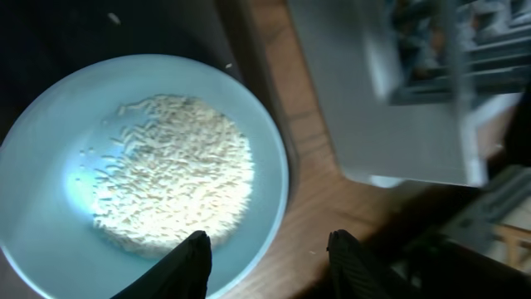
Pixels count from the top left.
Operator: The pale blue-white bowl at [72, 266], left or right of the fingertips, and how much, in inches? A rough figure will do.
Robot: 4 inches left
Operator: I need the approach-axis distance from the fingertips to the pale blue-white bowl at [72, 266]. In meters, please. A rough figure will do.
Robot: around 0.02 meters
